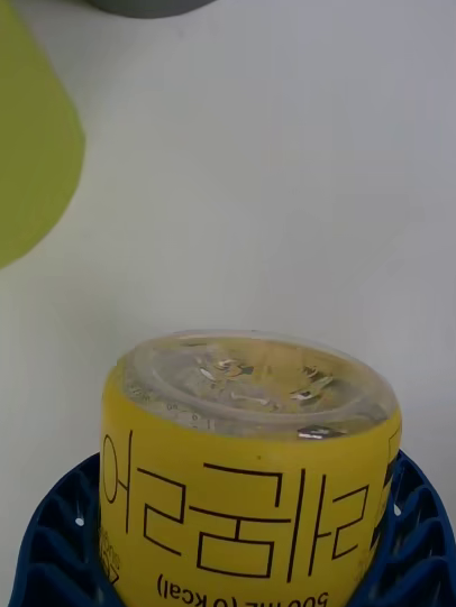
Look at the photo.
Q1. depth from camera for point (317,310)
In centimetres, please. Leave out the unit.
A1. 24.6

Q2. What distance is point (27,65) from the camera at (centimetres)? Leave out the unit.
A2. 20.5

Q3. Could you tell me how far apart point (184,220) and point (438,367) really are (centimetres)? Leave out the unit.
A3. 16.5

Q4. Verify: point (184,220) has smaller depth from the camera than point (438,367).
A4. no

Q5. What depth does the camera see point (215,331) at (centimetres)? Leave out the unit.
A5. 24.6

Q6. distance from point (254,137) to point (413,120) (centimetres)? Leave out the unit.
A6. 9.6

